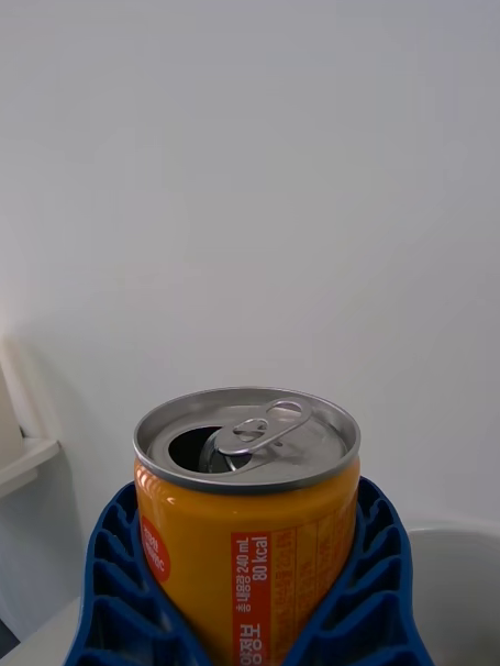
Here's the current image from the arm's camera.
- how far away is the surface at (319, 240) from the camera in this shot
(A) 29.8 cm
(B) 18.8 cm
- A
- how far away is the surface at (437, 269) from the camera in this shot
(A) 25.1 cm
(B) 43.5 cm
(C) 14.5 cm
- A
- how far away is the surface at (452, 224) from the camera in this shot
(A) 24.1 cm
(B) 40.1 cm
- A
- how far away is the surface at (342, 107) from the camera in this shot
(A) 26.7 cm
(B) 16.9 cm
(C) 10.7 cm
(D) 6.7 cm
- A
- how far away is the surface at (495, 169) from the camera in this shot
(A) 22.8 cm
(B) 43.2 cm
- A
- how far away is the surface at (182, 126) from the camera in this shot
(A) 34.2 cm
(B) 63.6 cm
- A
- Please tell me the depth of the surface at (110, 67) as seen from the camera.
(A) 36.9 cm
(B) 183.0 cm
(C) 107.3 cm
(D) 63.0 cm
- A
